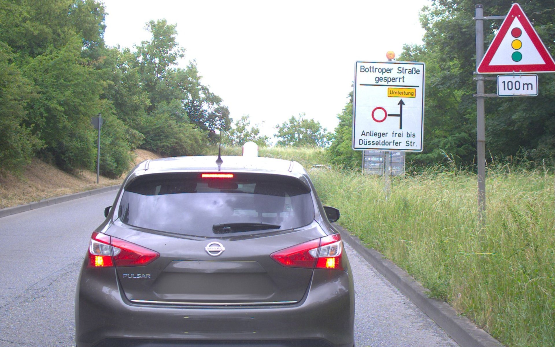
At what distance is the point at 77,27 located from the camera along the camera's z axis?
3903 cm

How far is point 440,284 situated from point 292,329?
4.34 m

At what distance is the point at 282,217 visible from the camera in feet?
19.6

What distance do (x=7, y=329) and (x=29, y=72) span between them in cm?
2527

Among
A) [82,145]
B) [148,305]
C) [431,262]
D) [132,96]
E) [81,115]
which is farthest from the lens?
[132,96]

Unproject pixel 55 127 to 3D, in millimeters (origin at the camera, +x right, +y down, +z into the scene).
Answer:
(-7526, -1431, 33895)

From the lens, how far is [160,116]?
243ft

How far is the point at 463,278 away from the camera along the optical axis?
9.93 meters

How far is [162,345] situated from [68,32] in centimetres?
3205

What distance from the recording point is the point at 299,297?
5831 millimetres

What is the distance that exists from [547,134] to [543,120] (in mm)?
4442

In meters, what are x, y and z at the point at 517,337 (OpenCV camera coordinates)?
(1.74, 1.19, 7.13)

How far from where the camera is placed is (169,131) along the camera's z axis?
235 ft

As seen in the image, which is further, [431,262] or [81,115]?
[81,115]

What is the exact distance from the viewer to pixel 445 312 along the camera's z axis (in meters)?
9.19

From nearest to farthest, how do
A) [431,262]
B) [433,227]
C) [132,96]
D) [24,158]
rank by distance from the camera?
[431,262] < [433,227] < [24,158] < [132,96]

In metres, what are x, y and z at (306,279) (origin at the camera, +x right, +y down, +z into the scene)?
(0.18, 0.64, 5.86)

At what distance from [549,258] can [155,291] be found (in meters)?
3.39

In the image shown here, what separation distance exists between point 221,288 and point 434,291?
4354mm

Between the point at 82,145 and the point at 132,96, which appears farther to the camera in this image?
the point at 132,96

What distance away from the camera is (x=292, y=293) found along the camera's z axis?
5833 mm

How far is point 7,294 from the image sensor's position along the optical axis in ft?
35.1

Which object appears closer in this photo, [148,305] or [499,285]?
[148,305]
